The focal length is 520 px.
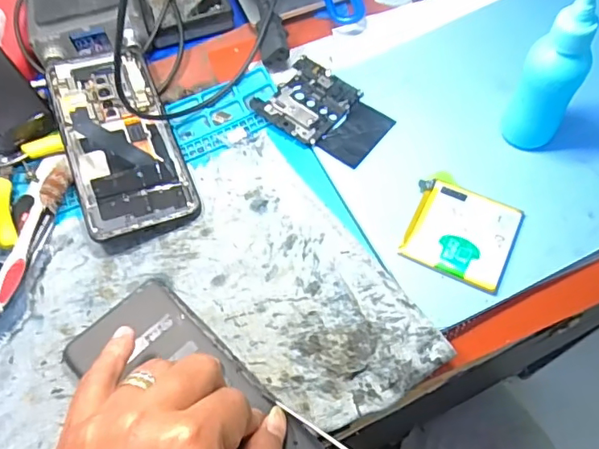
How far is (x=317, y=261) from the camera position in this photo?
1.071ft

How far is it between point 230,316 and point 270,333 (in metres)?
0.028

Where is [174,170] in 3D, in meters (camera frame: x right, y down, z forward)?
(-0.086, -0.037, 0.357)

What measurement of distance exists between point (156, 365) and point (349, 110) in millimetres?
223

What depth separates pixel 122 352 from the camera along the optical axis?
274 mm

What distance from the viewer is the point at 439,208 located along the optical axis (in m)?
0.332

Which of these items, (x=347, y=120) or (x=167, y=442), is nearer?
(x=167, y=442)

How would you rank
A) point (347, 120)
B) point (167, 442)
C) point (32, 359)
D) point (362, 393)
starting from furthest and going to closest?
point (347, 120), point (32, 359), point (362, 393), point (167, 442)

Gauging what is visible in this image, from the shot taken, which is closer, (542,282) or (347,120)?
(542,282)

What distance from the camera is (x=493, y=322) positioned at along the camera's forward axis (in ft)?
1.026

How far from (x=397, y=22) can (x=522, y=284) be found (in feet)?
0.770

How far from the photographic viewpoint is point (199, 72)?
0.419 m

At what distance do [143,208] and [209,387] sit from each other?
14.5cm

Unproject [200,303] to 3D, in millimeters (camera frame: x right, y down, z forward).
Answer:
(-62, 49, 324)

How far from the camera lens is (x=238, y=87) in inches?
15.60

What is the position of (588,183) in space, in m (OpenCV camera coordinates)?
(0.190, -0.027, 0.341)

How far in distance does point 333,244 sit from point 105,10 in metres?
0.264

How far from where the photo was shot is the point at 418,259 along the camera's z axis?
0.318 m

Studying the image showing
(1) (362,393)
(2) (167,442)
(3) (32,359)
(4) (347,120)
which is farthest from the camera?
(4) (347,120)

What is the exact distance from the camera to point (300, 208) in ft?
1.134

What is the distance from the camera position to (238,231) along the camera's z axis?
1.131 feet

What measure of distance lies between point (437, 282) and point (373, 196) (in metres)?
0.070

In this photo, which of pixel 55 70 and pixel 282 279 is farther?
pixel 55 70
